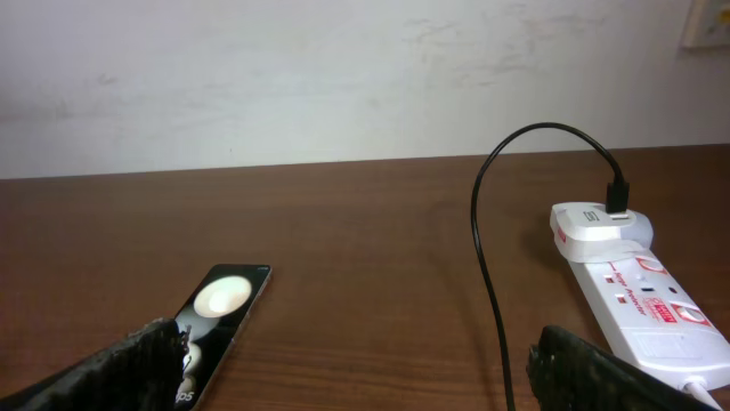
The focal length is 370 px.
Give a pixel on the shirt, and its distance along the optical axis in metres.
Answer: I don't see the shirt anywhere in the frame.
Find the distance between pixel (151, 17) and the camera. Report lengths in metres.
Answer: 0.571 meters.
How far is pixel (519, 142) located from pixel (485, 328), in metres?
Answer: 0.381 meters.
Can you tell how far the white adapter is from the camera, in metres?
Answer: 0.313 meters.
